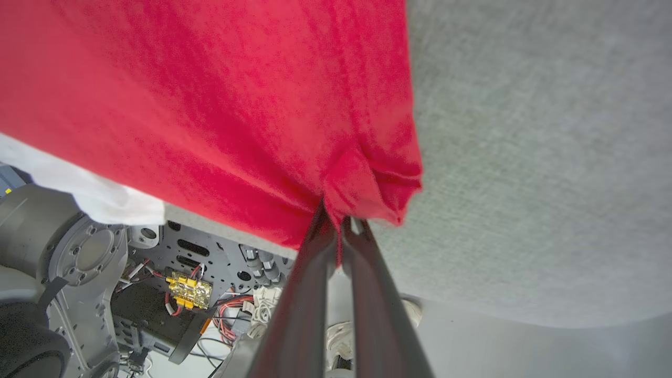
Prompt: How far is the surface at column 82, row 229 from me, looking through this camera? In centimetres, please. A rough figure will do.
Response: It's about 34 centimetres away.

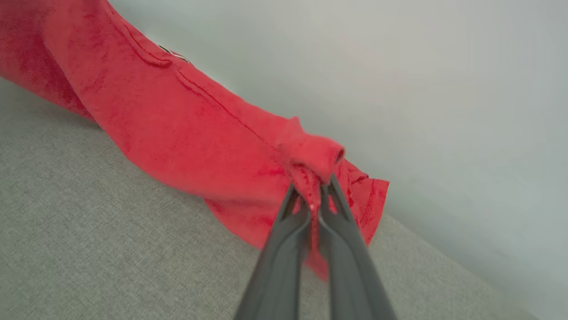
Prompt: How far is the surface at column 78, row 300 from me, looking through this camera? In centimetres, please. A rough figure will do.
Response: It's about 18 centimetres away.

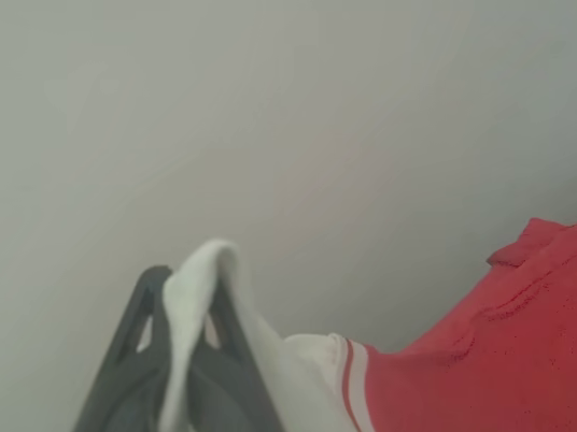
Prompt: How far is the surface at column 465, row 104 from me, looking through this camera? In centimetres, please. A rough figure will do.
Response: It's about 50 centimetres away.

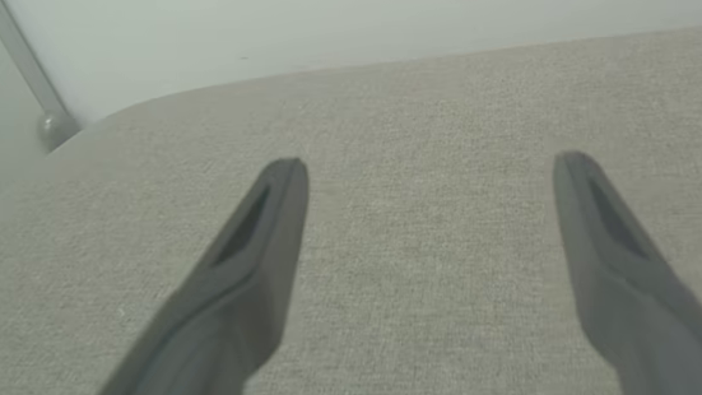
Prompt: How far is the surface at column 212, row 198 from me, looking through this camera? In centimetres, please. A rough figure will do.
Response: It's about 37 centimetres away.

